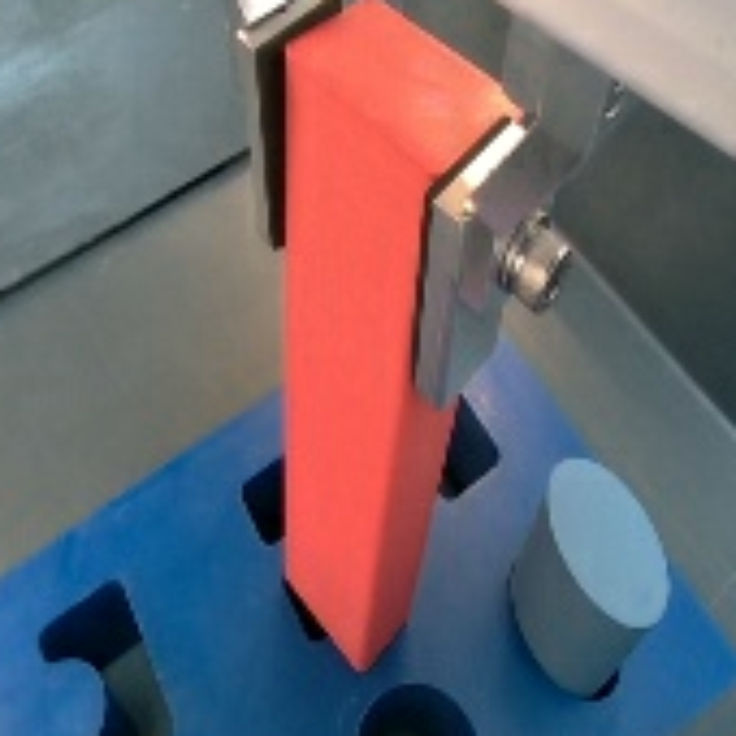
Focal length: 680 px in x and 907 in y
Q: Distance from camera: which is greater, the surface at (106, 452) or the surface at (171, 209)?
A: surface at (171, 209)
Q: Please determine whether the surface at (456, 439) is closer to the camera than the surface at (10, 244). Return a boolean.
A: true
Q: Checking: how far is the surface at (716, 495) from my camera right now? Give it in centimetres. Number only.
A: 32.1
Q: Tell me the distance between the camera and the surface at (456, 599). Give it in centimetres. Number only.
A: 24.2
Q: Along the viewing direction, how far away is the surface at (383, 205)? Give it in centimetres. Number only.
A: 11.8
